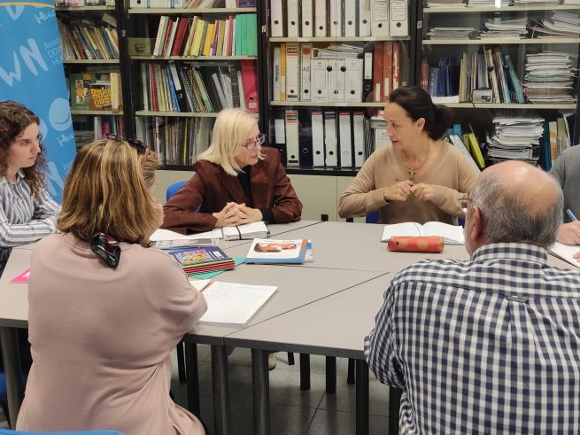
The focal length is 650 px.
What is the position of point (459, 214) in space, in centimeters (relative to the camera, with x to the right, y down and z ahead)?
(77, -1, 292)

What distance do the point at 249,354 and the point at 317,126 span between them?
1.82 metres

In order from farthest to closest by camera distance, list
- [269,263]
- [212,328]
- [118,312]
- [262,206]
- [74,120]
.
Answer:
[74,120] > [262,206] > [269,263] > [212,328] > [118,312]

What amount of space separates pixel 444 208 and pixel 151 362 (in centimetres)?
171

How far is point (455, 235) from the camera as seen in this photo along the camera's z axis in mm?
2584

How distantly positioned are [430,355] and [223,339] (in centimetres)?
71

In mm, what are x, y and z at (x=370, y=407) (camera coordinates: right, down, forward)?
(342, 804, 2734)

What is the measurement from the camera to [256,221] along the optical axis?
291cm

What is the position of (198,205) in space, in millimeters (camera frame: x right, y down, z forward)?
(-426, -54, 3039)

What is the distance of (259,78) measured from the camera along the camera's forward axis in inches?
172

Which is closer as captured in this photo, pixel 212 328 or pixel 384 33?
pixel 212 328

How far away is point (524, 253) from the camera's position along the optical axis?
1.18 m

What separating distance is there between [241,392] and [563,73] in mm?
2723

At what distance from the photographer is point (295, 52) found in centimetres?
434

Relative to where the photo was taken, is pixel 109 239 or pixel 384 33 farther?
pixel 384 33

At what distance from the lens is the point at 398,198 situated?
2.86 m

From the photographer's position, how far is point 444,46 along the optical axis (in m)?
4.11

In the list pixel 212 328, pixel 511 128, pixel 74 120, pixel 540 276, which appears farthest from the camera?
pixel 74 120

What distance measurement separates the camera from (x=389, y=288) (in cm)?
128

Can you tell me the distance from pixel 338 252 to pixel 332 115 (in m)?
2.08

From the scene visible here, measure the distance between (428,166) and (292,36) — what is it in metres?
1.67

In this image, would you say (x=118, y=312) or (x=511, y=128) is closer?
(x=118, y=312)

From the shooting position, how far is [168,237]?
8.67 ft
